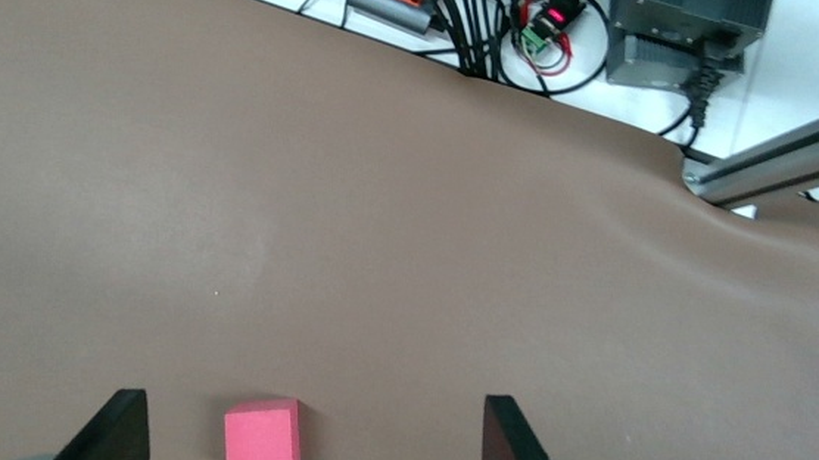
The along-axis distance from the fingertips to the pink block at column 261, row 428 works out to 32.8 centimetres.
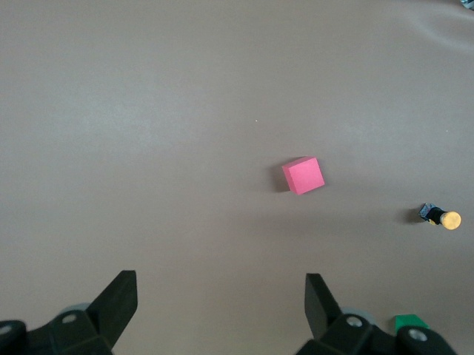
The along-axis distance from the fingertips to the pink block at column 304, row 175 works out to 41.4 centimetres.
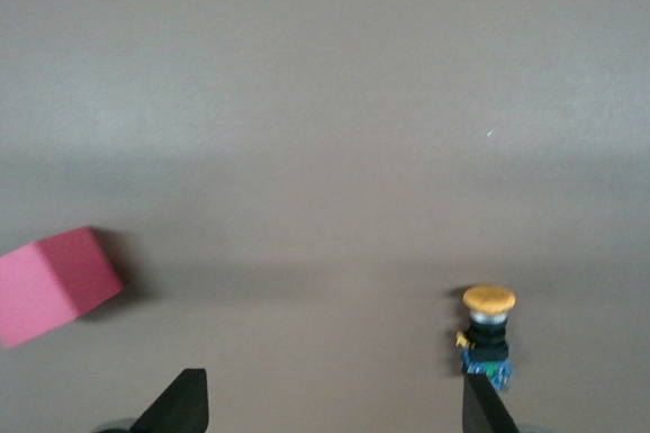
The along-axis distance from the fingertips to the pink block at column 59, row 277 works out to 13.4 centimetres.
